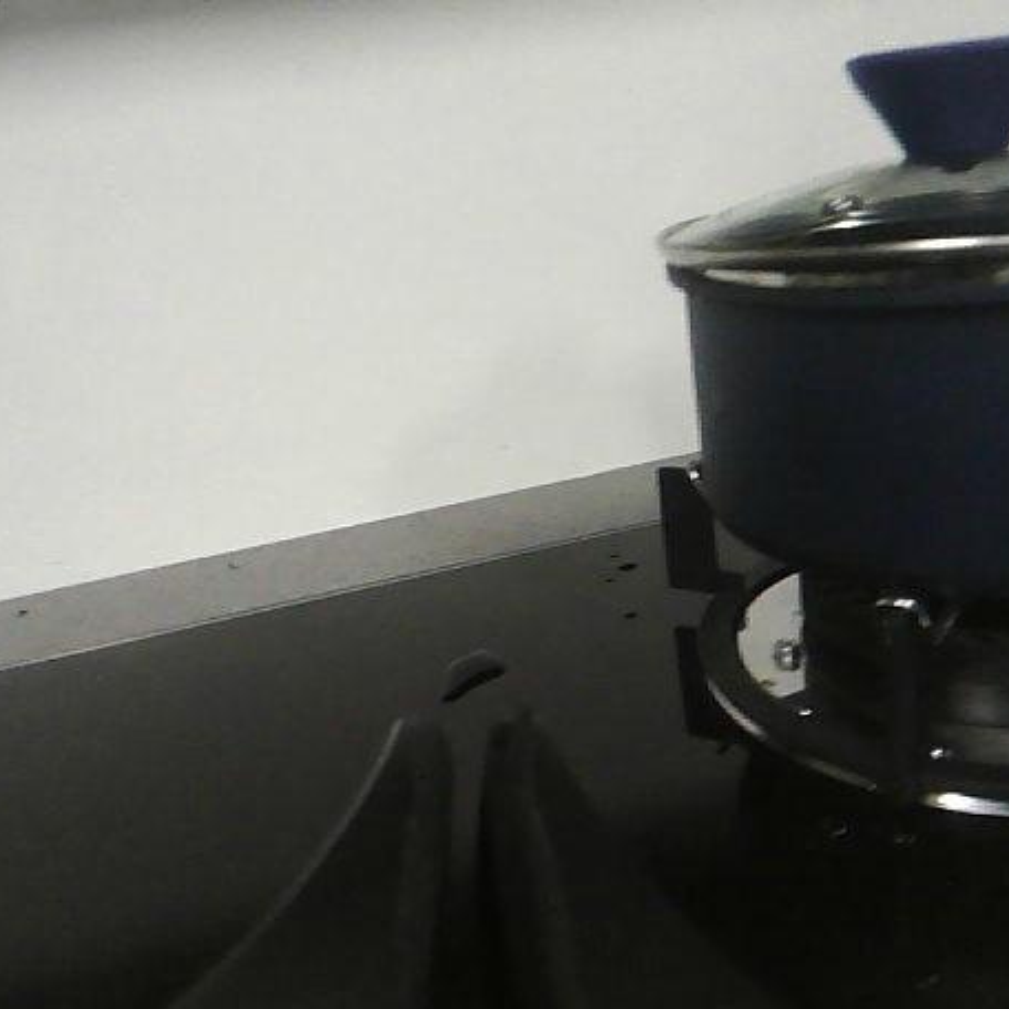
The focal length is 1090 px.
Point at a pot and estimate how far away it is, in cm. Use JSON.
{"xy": [934, 337], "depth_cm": 25.6}
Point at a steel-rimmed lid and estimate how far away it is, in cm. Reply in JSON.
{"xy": [972, 211], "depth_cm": 26.6}
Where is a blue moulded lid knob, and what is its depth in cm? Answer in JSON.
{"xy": [952, 100], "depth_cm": 29.4}
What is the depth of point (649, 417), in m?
0.598
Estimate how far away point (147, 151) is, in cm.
50.5
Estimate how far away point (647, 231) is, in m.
0.566
